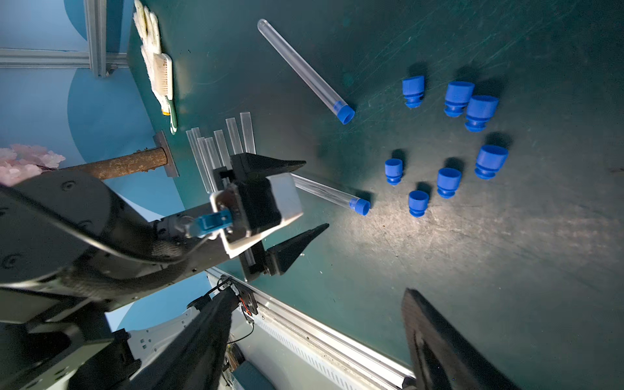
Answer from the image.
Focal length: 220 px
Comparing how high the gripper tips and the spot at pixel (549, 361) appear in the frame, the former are higher.
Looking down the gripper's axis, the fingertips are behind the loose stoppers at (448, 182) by 88 millimeters.
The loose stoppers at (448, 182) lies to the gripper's right.
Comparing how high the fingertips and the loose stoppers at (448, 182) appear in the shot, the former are lower.
